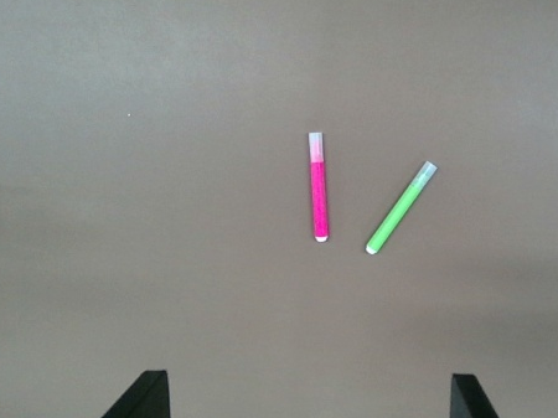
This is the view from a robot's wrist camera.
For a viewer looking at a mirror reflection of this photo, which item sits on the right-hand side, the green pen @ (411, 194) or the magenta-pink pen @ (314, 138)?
the magenta-pink pen
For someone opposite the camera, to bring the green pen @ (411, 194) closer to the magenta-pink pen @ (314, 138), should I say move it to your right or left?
right
